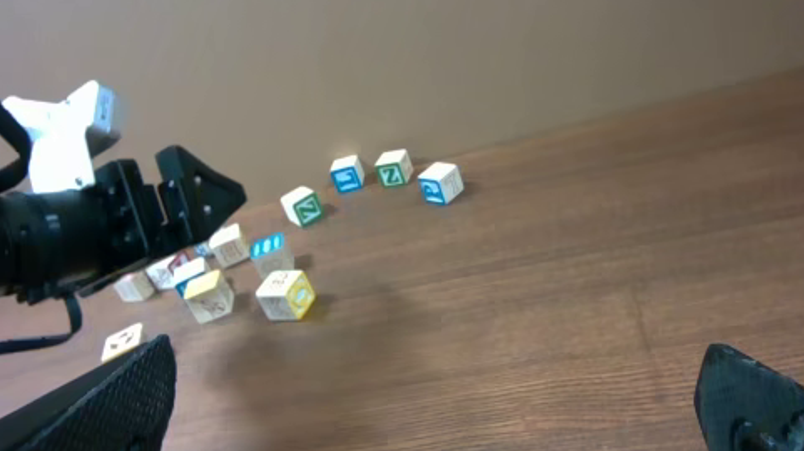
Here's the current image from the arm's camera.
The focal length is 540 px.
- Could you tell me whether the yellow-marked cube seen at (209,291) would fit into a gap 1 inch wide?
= no
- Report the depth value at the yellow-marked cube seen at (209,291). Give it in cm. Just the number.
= 45.8
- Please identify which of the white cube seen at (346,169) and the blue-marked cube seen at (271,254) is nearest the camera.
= blue-marked cube
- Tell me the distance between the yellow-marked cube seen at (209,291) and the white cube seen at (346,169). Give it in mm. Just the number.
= 212
